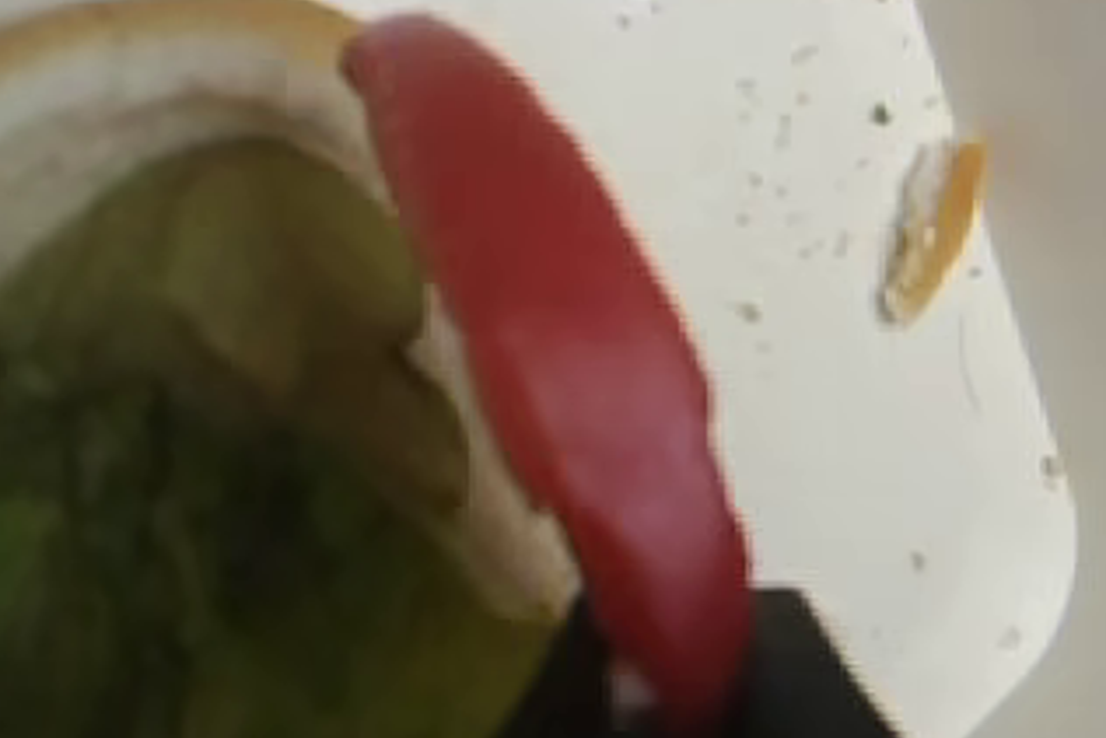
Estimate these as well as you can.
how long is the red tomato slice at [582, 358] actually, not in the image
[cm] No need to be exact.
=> 5 centimetres
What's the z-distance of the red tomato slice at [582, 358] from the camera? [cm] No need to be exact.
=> 9 centimetres
